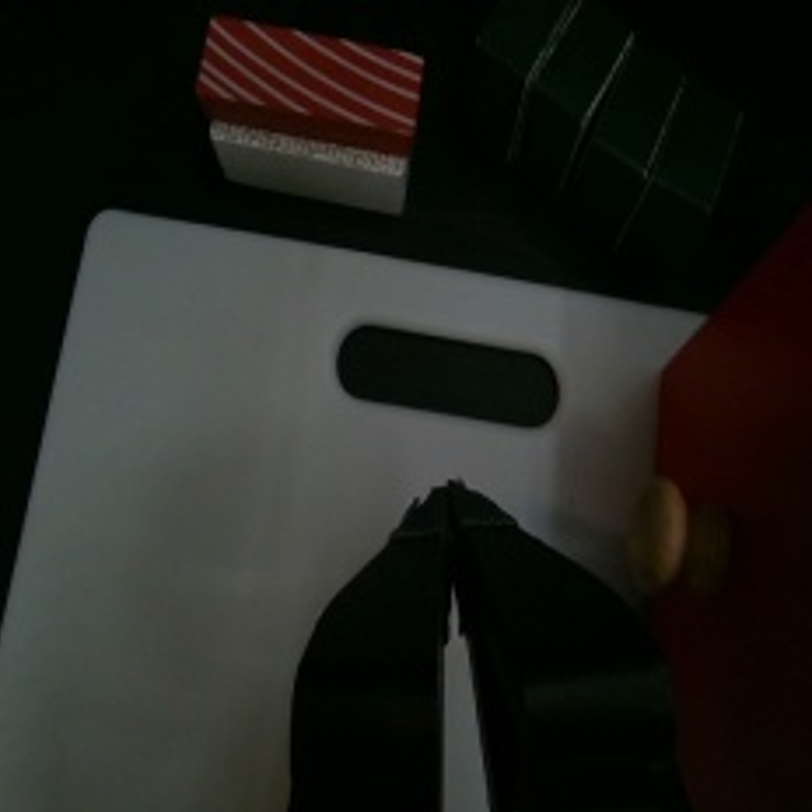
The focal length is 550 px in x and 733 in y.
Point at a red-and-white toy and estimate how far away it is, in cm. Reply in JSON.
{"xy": [316, 103], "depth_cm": 20.3}
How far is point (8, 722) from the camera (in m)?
0.180
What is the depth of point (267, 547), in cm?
19.5
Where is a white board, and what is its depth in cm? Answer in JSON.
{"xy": [222, 460], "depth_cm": 20.1}
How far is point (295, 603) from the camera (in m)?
0.192
